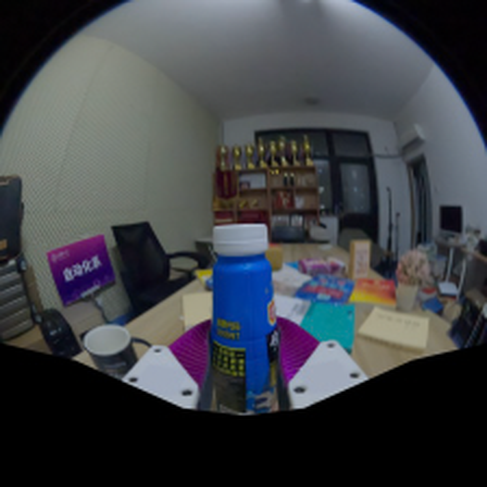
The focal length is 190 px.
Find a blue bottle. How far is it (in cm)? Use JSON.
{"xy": [244, 338], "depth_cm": 9.8}
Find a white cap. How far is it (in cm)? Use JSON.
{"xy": [231, 240], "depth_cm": 10.0}
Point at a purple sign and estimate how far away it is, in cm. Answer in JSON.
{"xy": [88, 275], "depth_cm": 107.0}
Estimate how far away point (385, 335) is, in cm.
27.2
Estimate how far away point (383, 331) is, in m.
0.289
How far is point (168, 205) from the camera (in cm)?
215.5
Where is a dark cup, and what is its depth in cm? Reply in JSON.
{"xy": [109, 346], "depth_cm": 20.1}
